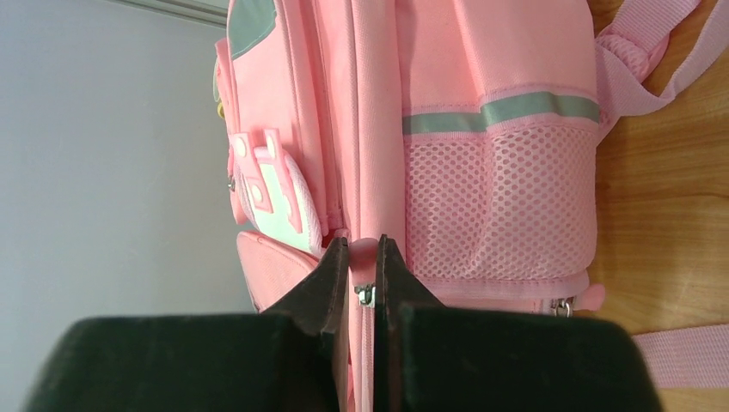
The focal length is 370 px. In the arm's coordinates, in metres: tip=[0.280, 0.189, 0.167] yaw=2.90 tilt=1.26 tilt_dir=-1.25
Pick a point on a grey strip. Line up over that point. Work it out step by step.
Grey strip: at (540, 102)
Spot straight below the gripper: (402, 246)
Offset right in the picture ≈ 0.045 m
Offset up in the picture ≈ 0.057 m
Picture right, in the arm's axes = (cos(yaw), sin(yaw)) = (cos(2.90), sin(2.90)) = (-0.971, 0.239)
Picture up, in the arm's axes = (-sin(yaw), cos(yaw)) = (-0.239, -0.971)
Move = offset right × picture right + offset up × picture up = 0.045 × (-0.971, 0.239) + 0.057 × (-0.239, -0.971) = (-0.057, -0.045) m
Goal = tip + move = (0.280, 0.189) + (-0.057, -0.045) = (0.223, 0.144) m
Distance to move = √((-0.057)² + (-0.045)²) = 0.073 m
Already lined up (within 0.02 m)? 0.073 ≥ 0.02, so no
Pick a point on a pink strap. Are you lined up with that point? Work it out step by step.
Pink strap: at (684, 352)
Spot straight below the gripper: (402, 246)
Offset right in the picture ≈ 0.054 m
Offset up in the picture ≈ -0.054 m
Picture right, in the arm's axes = (cos(yaw), sin(yaw)) = (cos(2.90), sin(2.90)) = (-0.971, 0.239)
Picture up, in the arm's axes = (-sin(yaw), cos(yaw)) = (-0.239, -0.971)
Move = offset right × picture right + offset up × picture up = 0.054 × (-0.971, 0.239) + (-0.054) × (-0.239, -0.971) = (-0.040, 0.065) m
Goal = tip + move = (0.280, 0.189) + (-0.040, 0.065) = (0.240, 0.254) m
Distance to move = √((-0.040)² + 0.065²) = 0.076 m
Lined up (within 0.02 m)? 0.076 ≥ 0.02, so no
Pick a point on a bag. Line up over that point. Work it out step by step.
Bag: at (424, 113)
Spot straight below the gripper: (402, 246)
Offset right in the picture ≈ 0.012 m
Offset up in the picture ≈ 0.056 m
Picture right, in the arm's axes = (cos(yaw), sin(yaw)) = (cos(2.90), sin(2.90)) = (-0.971, 0.239)
Picture up, in the arm's axes = (-sin(yaw), cos(yaw)) = (-0.239, -0.971)
Move = offset right × picture right + offset up × picture up = 0.012 × (-0.971, 0.239) + 0.056 × (-0.239, -0.971) = (-0.025, -0.052) m
Goal = tip + move = (0.280, 0.189) + (-0.025, -0.052) = (0.255, 0.137) m
Distance to move = √((-0.025)² + (-0.052)²) = 0.058 m
Already lined up (within 0.02 m)? 0.058 ≥ 0.02, so no
